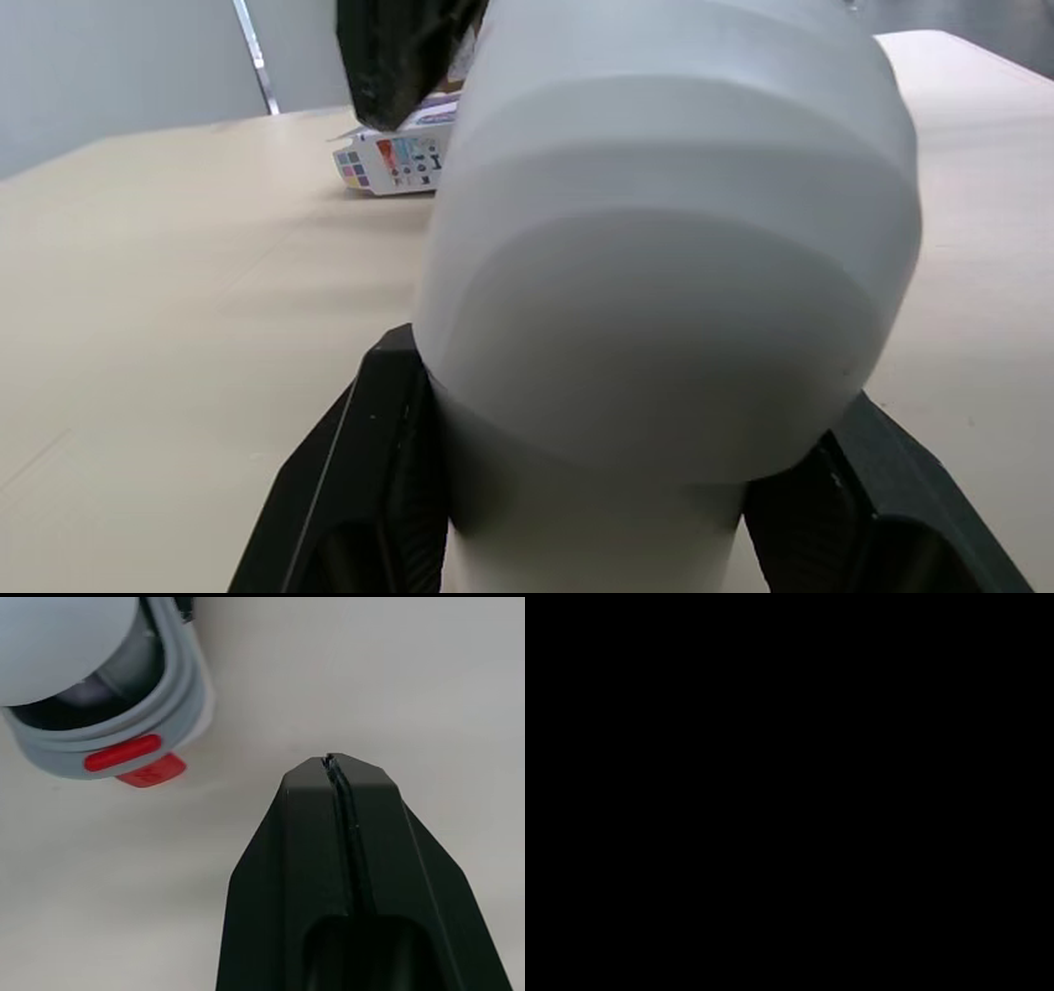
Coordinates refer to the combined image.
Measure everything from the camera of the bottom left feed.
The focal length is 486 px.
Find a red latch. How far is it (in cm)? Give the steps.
Pixel: (123, 753)
Opposite edges: (84, 766), (161, 740)
Span in pixels = √((161 - 84)² + (766 - 740)²) = 81 px
True span ≈ 1.9 cm
Depth = focal length · true span / span in pixels = 486 · 1.9 / 81 = 11.4 cm
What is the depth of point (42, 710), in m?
0.113
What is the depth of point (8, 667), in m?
0.091
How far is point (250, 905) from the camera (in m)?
0.062
